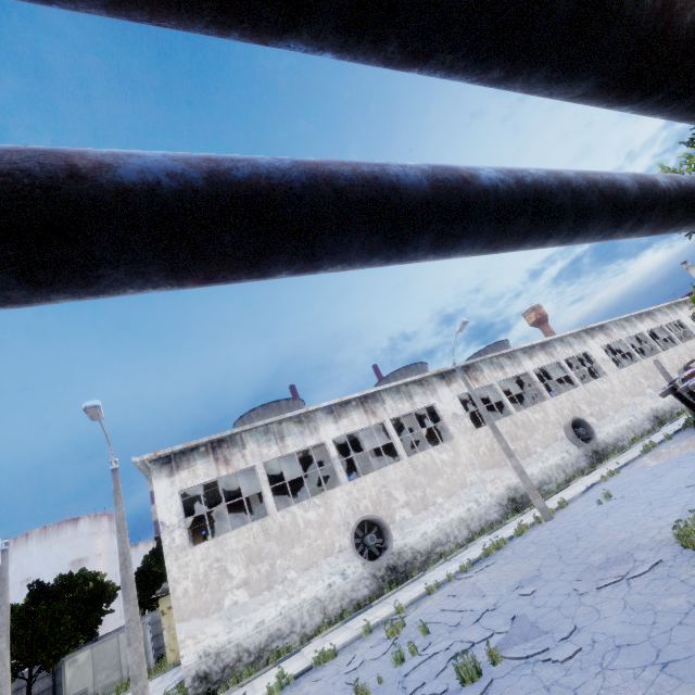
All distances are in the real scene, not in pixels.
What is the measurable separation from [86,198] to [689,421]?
33690 millimetres

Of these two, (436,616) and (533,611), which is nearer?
(533,611)

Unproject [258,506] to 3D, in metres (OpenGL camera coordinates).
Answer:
(-5.08, -9.13, -19.95)

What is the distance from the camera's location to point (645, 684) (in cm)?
510

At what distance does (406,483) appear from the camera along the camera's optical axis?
65.9 feet

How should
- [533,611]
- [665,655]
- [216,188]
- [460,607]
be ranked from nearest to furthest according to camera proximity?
[216,188] → [665,655] → [533,611] → [460,607]

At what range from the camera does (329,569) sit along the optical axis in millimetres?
16750

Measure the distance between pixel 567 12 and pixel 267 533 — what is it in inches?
757

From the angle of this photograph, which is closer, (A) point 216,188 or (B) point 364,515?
(A) point 216,188

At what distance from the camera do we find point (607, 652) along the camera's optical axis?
6.11 meters

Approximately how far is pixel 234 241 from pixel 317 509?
18.8 meters

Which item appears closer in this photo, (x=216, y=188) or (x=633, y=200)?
(x=216, y=188)

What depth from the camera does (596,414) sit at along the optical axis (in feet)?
90.1

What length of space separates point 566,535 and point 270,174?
16.5 m

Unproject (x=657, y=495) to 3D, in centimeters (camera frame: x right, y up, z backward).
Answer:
(1149, -550, -1288)

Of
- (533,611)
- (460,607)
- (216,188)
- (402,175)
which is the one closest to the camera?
(216,188)

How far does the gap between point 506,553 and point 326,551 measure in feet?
27.1

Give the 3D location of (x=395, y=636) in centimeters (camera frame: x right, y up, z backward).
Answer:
(153, -917, -1102)

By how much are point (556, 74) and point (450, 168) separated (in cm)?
67

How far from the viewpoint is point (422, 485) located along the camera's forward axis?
20312mm

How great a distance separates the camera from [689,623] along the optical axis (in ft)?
19.3

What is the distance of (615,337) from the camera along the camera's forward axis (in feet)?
111

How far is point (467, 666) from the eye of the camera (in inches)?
278
